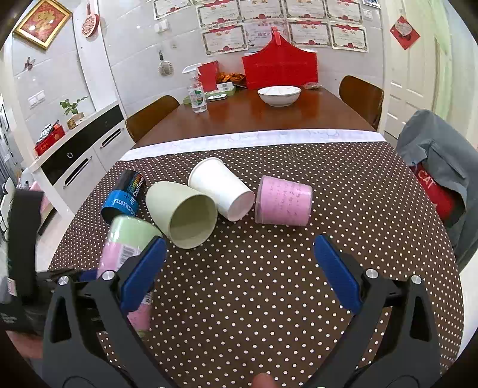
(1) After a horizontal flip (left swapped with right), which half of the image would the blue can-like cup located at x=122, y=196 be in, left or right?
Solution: right
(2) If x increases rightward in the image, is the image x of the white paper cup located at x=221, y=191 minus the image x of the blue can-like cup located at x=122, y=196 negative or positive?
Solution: positive
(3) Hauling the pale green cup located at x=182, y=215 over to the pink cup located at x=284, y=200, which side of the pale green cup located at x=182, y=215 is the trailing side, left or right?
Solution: left
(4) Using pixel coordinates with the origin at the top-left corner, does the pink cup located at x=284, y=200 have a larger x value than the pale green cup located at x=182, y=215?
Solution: yes
